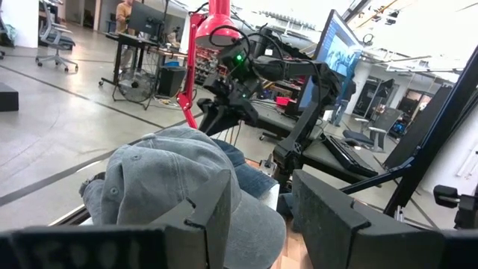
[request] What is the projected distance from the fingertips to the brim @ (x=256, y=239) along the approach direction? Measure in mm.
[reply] Approx. 108 millimeters.
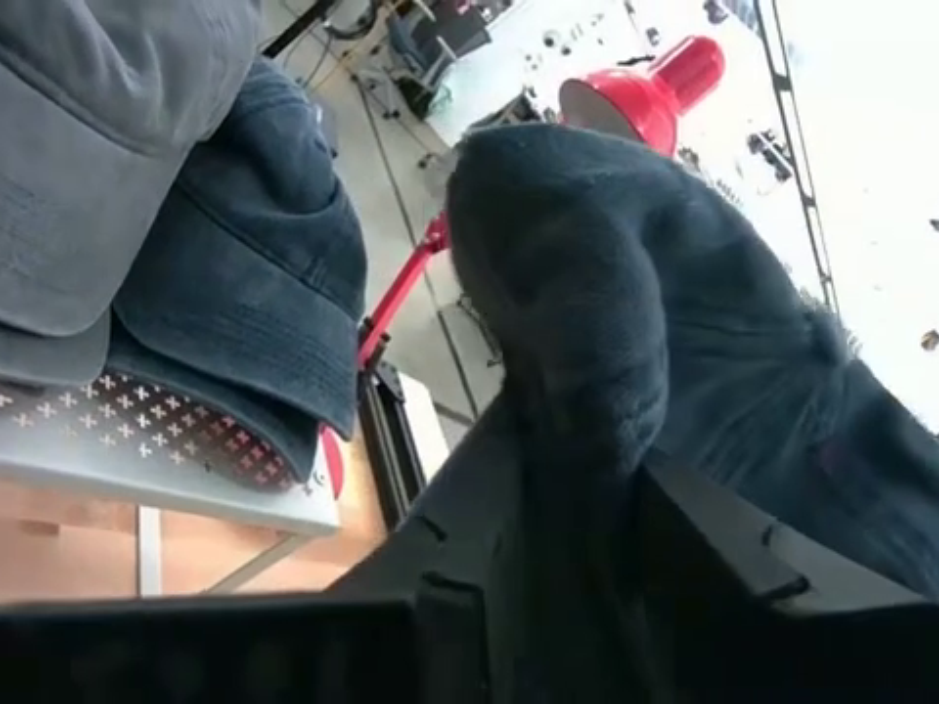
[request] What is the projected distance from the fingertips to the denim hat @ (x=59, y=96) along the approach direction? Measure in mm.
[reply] Approx. 132 millimeters.
